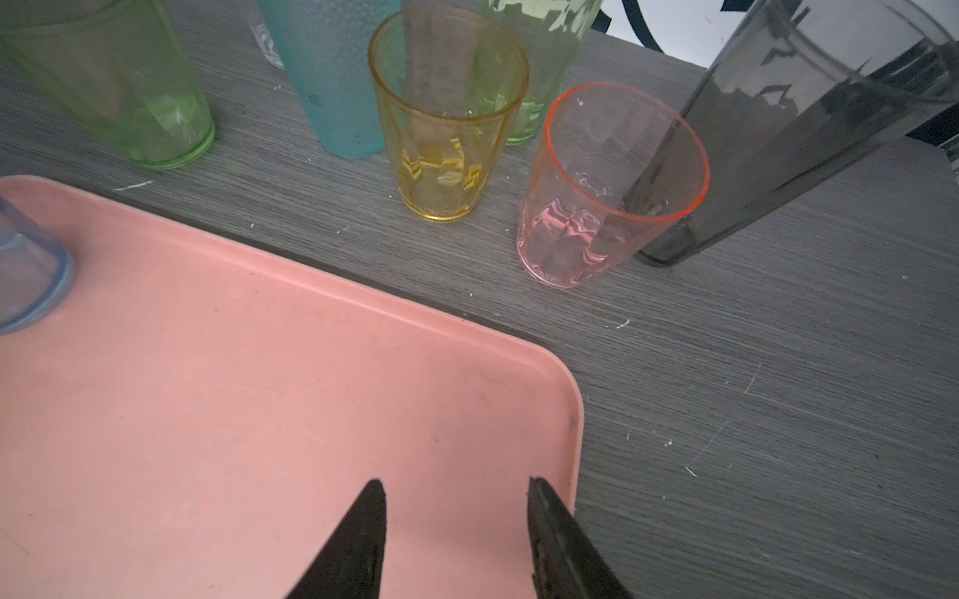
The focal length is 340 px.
> Splitting the image down the middle, would the left piece hold more or less of the salmon-pink tray at pixel x=225, y=383 than the right piece?
A) more B) less
A
> If someone said the camera shows the short pink tumbler at pixel x=611, y=126 on the gripper's right, would you disagree or agree?
A) disagree B) agree
B
> Using clock directions with 12 straight ahead, is the salmon-pink tray at pixel x=225, y=383 nearer 3 o'clock or 9 o'clock for someone in front of the camera facing it?
A) 9 o'clock B) 3 o'clock
B
